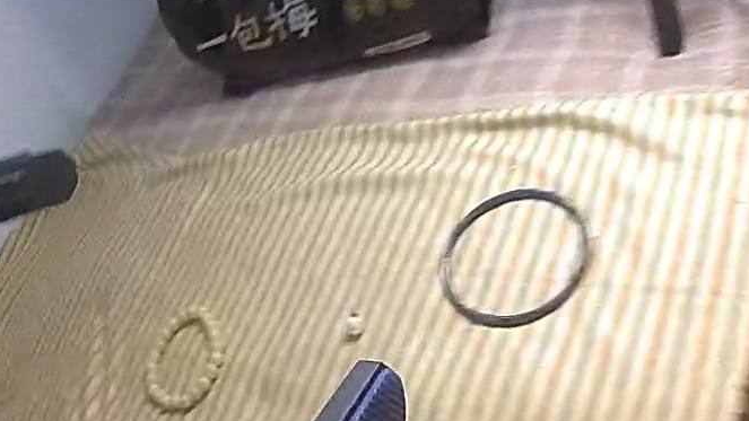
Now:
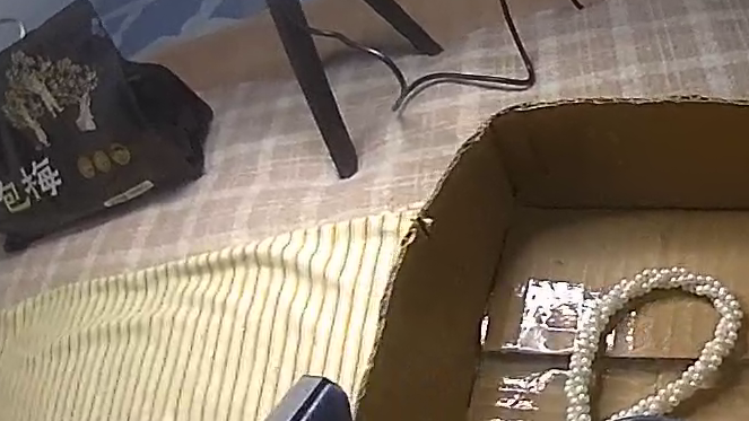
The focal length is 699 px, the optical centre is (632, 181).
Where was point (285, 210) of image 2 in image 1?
[603, 77]
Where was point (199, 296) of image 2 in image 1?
[492, 153]
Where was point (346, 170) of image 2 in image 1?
[671, 48]
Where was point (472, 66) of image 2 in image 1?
out of view
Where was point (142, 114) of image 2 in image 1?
out of view
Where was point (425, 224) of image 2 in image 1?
out of view
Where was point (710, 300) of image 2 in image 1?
out of view
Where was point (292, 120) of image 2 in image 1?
out of view
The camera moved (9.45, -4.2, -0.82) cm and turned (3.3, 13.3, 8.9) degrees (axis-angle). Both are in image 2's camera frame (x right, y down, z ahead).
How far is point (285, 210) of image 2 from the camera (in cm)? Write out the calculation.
Same point in image 1: (603, 77)
Lens distortion: too large to triangulate
Estimated depth ≈ 37.5 cm
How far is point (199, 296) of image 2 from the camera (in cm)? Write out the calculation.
Same point in image 1: (492, 153)
Lens distortion: too large to triangulate
Estimated depth ≈ 33.5 cm
